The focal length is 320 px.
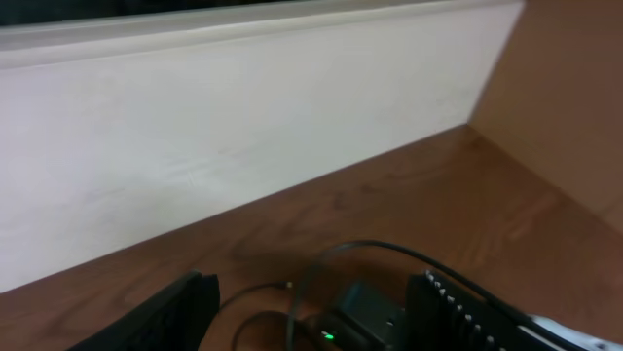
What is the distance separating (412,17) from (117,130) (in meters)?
0.54

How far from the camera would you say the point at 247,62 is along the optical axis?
0.47 meters

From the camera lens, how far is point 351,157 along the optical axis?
78.2 centimetres

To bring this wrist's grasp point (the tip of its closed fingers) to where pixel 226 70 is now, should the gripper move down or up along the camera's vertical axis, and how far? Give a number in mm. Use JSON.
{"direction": "up", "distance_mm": 188}

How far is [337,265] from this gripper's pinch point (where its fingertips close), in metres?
0.53

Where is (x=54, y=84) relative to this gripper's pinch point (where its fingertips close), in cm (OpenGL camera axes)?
(-30.1, 14.0, -26.8)

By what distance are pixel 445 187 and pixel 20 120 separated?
0.79 m

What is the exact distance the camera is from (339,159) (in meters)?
0.76

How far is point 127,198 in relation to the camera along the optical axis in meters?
0.52

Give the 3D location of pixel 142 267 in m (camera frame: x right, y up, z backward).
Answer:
(-0.305, -0.163, -0.560)

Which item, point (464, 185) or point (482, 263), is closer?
point (482, 263)

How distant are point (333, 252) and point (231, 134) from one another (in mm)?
296

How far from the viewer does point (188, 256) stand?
584 mm

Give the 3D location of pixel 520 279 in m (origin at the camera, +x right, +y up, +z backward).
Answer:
(0.407, -0.203, -0.617)

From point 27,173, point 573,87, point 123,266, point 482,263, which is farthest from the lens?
point 573,87

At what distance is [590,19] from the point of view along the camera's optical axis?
0.66 metres

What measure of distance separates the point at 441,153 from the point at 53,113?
835mm

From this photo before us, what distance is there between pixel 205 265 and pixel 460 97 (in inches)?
30.40

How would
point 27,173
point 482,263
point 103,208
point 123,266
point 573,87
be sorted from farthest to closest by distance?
point 573,87
point 482,263
point 123,266
point 103,208
point 27,173

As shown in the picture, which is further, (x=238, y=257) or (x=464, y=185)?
(x=464, y=185)

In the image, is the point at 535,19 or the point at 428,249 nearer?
the point at 428,249

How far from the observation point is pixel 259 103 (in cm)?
53.4

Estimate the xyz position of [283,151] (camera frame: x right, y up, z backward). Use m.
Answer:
(-0.061, 0.049, -0.641)

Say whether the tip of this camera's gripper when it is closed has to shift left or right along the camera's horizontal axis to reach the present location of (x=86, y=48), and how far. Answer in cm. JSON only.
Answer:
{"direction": "left", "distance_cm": 26.4}

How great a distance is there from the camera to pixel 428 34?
64.3 cm

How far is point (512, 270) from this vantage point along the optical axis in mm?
630

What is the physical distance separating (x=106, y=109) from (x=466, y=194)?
752mm
